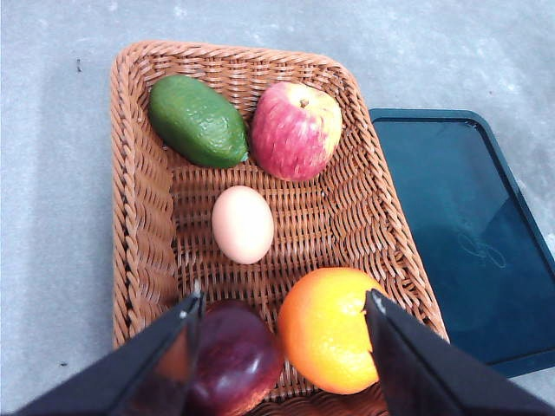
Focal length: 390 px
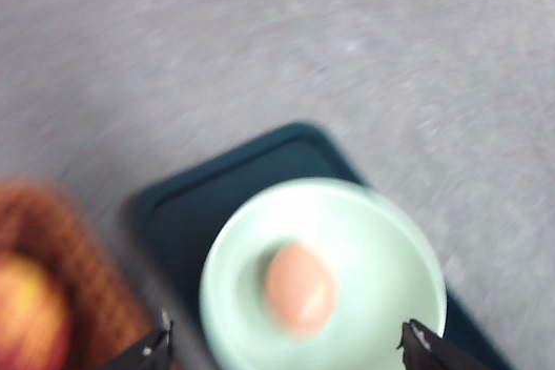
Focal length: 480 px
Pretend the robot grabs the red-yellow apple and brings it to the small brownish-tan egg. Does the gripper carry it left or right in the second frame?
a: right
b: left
a
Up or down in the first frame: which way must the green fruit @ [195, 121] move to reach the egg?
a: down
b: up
a
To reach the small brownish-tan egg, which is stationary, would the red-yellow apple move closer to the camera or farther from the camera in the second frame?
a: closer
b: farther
b
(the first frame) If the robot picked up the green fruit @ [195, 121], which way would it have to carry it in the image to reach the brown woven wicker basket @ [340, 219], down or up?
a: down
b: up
a
